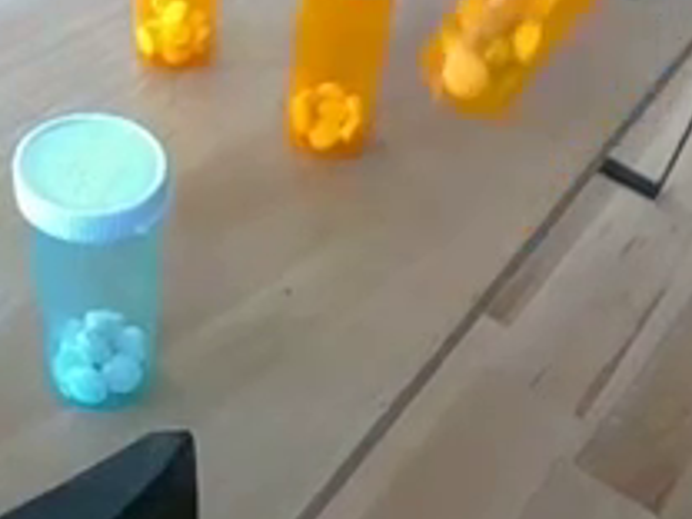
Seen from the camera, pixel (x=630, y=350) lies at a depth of 45.7 centimeters.
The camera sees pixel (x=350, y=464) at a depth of 23.2 centimeters.
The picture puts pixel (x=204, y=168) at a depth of 28.3 centimeters.
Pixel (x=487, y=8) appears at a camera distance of 24.7 centimeters.
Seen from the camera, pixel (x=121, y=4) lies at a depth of 32.5 centimeters.
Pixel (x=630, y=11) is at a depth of 36.1 centimeters.
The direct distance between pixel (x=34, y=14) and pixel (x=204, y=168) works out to 7.9 centimeters.
